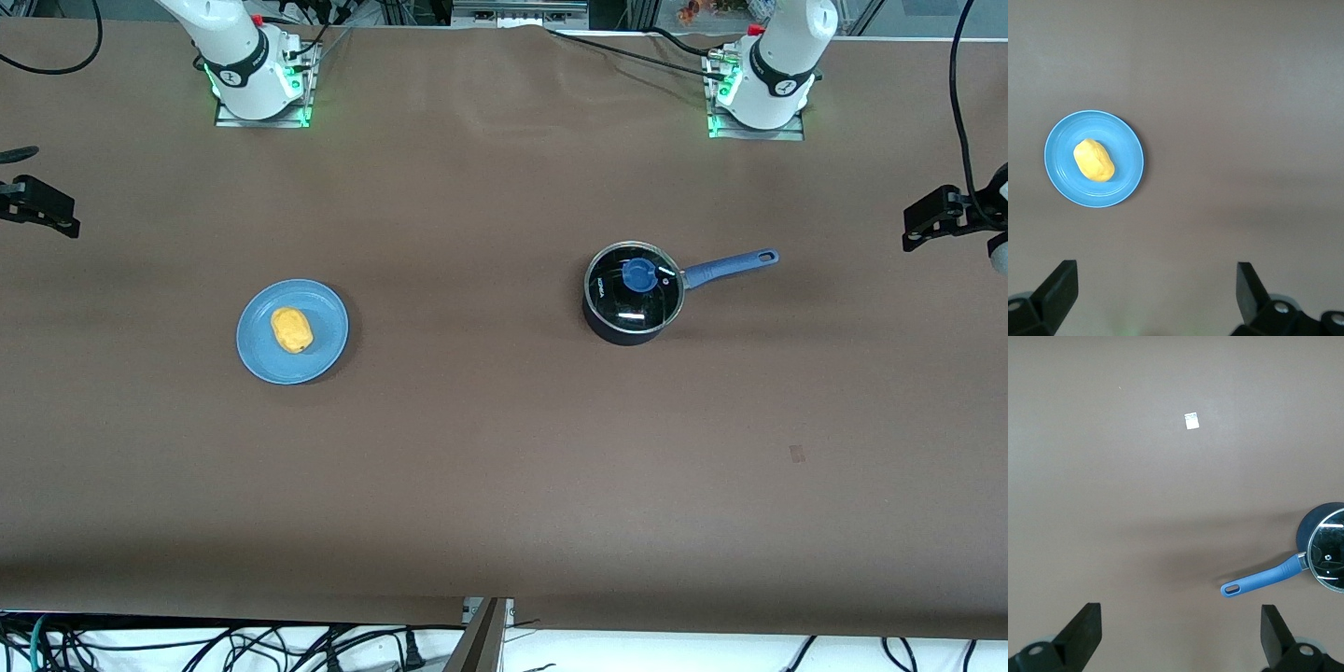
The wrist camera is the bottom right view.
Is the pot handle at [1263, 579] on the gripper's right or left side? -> I'm going with right.
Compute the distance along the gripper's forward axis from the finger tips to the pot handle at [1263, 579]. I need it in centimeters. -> Estimated 33.0 cm.
